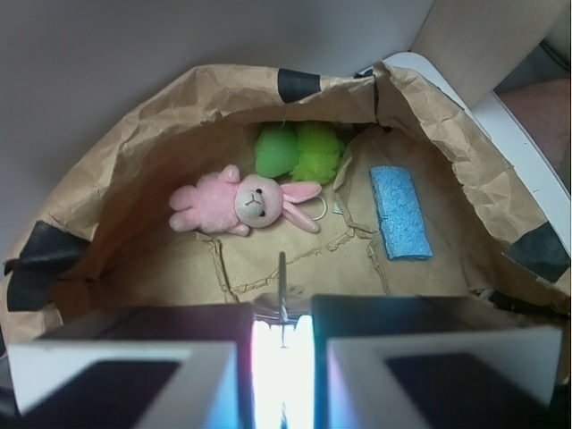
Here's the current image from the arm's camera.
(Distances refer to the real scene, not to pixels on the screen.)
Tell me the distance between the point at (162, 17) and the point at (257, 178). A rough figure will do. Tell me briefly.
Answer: Approximately 11 cm.
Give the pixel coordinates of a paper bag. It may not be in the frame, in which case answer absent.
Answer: (134, 161)
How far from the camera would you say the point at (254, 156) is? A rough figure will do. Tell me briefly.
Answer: Estimated at 21 cm.
